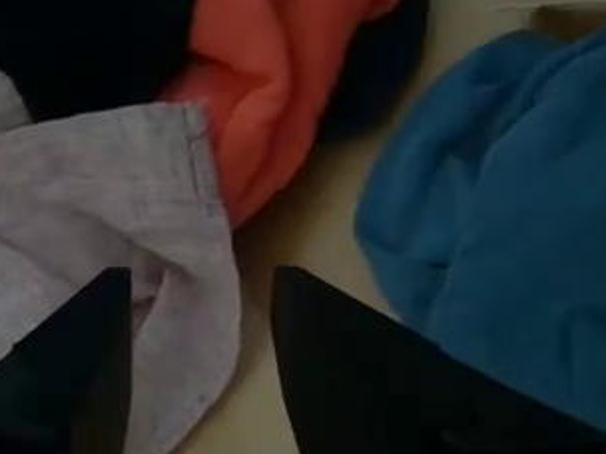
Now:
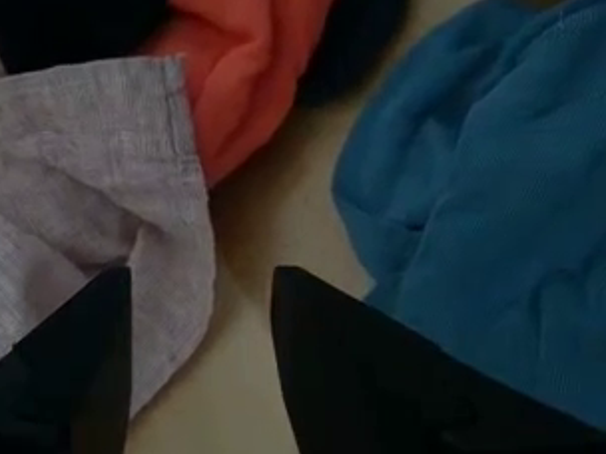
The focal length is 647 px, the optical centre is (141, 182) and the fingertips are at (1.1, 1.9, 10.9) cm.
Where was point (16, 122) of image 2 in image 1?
[43, 168]
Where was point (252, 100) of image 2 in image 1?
[272, 142]
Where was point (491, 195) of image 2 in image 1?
[514, 234]
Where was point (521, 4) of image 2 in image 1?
[537, 41]
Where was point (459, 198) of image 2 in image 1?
[483, 236]
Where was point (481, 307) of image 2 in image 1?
[511, 345]
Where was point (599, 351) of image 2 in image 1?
out of view
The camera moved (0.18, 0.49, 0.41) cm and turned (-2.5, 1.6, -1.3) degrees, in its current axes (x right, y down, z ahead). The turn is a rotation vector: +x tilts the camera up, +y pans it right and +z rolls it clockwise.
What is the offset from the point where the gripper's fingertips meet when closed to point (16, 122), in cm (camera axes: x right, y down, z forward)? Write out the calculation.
In image 1: (43, 168)
Lens distortion: small
With the camera's turn undone = (43, 168) rotated by (2.5, -1.6, 1.3) degrees = (25, 137)
Shift in y = 137 - 122 = 15 px
Pixels from centre = 137 - 182 = -45 px
Depth = (focal length * move down - pixels from centre * move ahead) / shift = (647 * 0.49 - (-45) * 0.41) / 15 = (317.03 - (-18.45)) / 15 = 335.48 / 15 = 22.4 cm
Right of the camera = (x - centre x) * depth / focal length = (16 - 141) * 22.4 / 647 = -4.3 cm
Down from the camera = (y - centre y) * depth / focal length = (122 - 182) * 22.4 / 647 = -2.1 cm
Offset = (right, down, depth) - fingertips = (-4.3, -2.1, 22.4) - (1.1, 1.9, 10.9) = (-5.4, -4.0, 11.5) cm
Between the fingers? no
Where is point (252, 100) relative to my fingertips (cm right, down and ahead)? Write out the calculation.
In image 1: (272, 142)
Lens distortion: small
With the camera's turn undone = (272, 142) rotated by (2.5, -1.6, 1.3) degrees = (255, 117)
Shift in y = 117 - 100 = 17 px
Pixels from centre = 117 - 182 = -65 px
Depth = (focal length * move down - pixels from centre * move ahead) / shift = (647 * 0.49 - (-65) * 0.41) / 17 = (317.03 - (-26.65)) / 17 = 343.68 / 17 = 20.2 cm
Right of the camera = (x - centre x) * depth / focal length = (252 - 141) * 20.2 / 647 = 3.5 cm
Down from the camera = (y - centre y) * depth / focal length = (100 - 182) * 20.2 / 647 = -2.6 cm
Offset = (right, down, depth) - fingertips = (3.5, -2.6, 20.2) - (1.1, 1.9, 10.9) = (2.4, -4.5, 9.3) cm
Between the fingers? no
